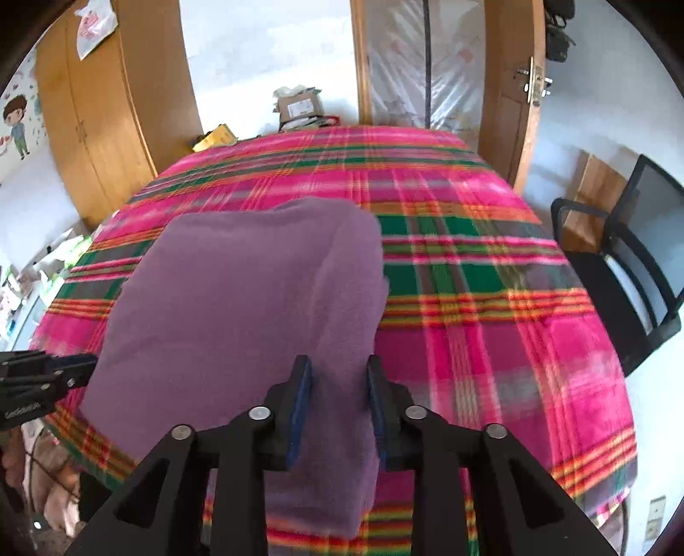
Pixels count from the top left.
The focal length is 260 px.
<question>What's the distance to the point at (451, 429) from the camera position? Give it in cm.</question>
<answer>approx. 6.9 cm</answer>
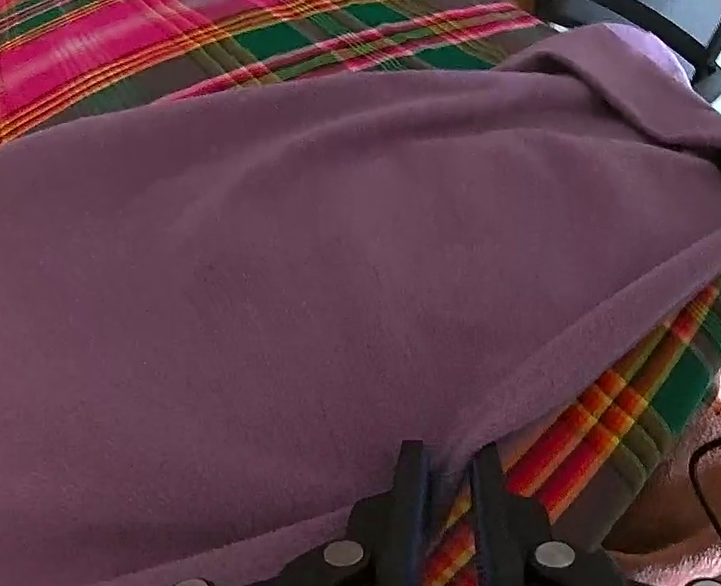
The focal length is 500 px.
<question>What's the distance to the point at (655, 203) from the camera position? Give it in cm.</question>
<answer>approx. 17.6 cm</answer>
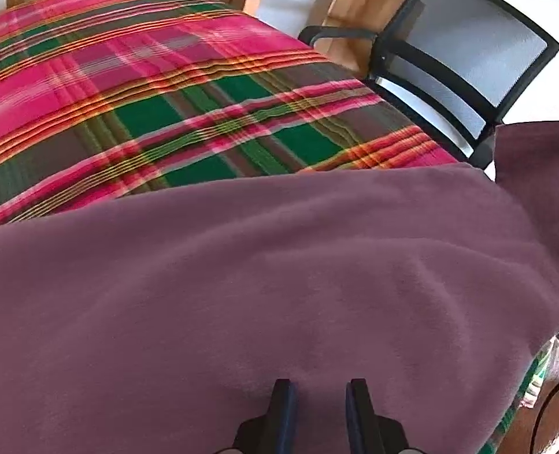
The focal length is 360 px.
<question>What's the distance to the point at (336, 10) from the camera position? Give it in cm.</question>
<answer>approx. 107.8 cm</answer>
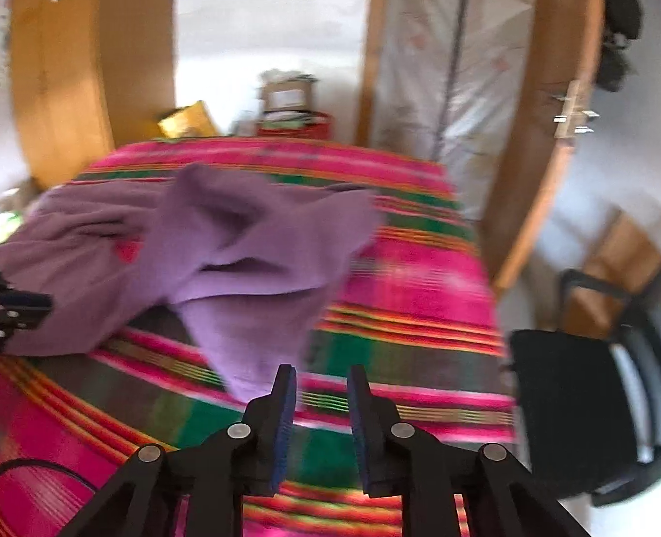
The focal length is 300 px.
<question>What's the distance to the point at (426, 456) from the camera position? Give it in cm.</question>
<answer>approx. 6.3 cm</answer>
